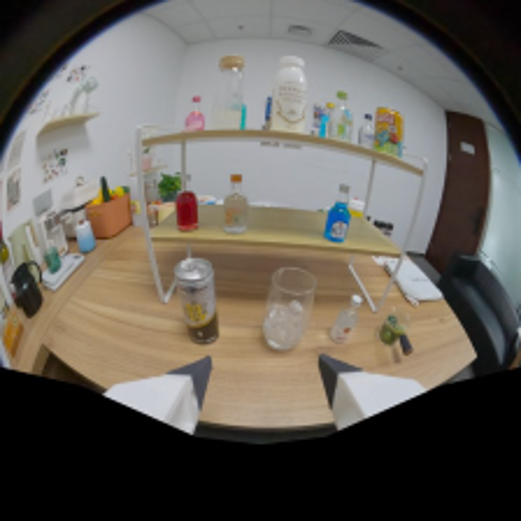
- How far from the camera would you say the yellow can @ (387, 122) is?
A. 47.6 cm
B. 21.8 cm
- B
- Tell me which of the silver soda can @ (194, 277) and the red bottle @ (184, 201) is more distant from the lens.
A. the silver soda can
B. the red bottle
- B
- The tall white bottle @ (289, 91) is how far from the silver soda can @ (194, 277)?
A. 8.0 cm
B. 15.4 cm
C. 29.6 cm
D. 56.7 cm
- C
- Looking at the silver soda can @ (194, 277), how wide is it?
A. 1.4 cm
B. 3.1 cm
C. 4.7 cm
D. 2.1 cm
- C
